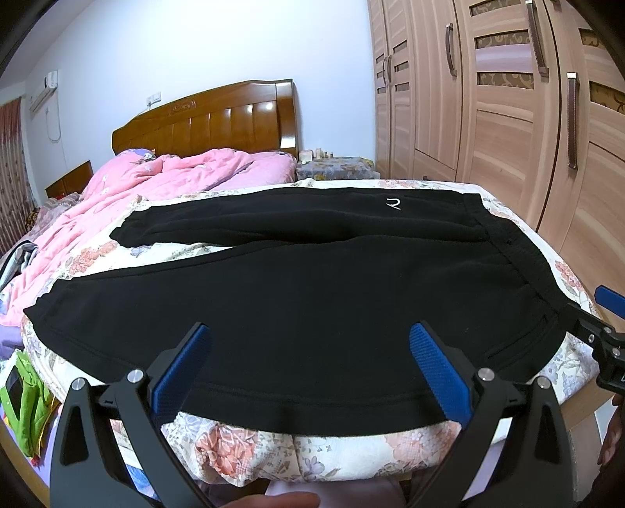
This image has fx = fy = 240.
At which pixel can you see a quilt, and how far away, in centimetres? (156, 183), 98 cm
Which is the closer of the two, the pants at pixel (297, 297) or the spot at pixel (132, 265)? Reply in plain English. Between the spot at pixel (132, 265) and the pants at pixel (297, 297), the nearer to the camera turns out to be the pants at pixel (297, 297).
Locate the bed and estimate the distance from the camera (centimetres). (313, 457), 14 cm
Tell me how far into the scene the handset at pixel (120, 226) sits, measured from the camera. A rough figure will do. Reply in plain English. I can't spot any handset.
